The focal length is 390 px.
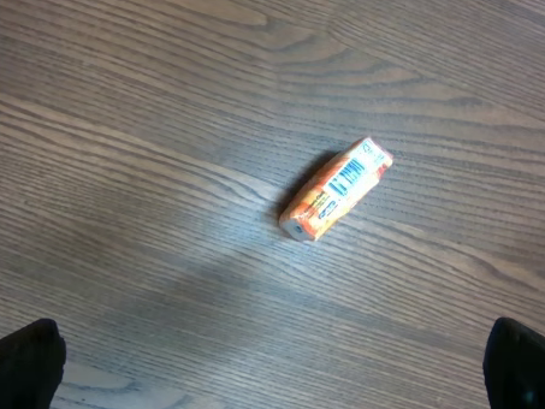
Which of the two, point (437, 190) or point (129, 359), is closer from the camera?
point (129, 359)

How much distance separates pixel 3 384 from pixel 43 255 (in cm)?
21.9

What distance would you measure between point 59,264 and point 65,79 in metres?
0.131

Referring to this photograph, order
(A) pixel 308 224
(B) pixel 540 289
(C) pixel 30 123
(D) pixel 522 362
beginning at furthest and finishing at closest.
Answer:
1. (B) pixel 540 289
2. (C) pixel 30 123
3. (A) pixel 308 224
4. (D) pixel 522 362

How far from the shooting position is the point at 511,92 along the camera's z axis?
13.13 inches

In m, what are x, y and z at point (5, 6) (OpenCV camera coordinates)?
(-0.191, -0.142, 0.268)

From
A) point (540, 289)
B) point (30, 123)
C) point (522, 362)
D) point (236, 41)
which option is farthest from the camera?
point (540, 289)

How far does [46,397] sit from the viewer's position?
8.8 centimetres

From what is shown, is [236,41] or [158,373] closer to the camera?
[158,373]

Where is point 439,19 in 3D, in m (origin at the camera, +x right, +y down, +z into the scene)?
(0.137, -0.152, 0.327)

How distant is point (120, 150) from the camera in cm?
27.5

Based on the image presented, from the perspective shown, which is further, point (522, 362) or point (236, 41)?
point (236, 41)

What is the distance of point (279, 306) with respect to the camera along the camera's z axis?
11.31 inches

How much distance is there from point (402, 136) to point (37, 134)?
10.69 inches

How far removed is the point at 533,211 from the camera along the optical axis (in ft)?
1.079

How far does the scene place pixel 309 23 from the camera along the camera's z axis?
307 mm

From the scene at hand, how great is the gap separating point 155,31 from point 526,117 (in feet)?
1.009

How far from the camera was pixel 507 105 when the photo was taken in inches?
13.06

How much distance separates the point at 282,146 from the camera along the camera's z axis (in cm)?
29.6

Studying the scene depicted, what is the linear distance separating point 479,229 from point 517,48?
158 mm

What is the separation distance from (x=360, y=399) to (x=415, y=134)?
0.208m

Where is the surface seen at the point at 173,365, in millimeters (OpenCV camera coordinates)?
(-70, 113, 272)

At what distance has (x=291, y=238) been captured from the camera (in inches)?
11.50
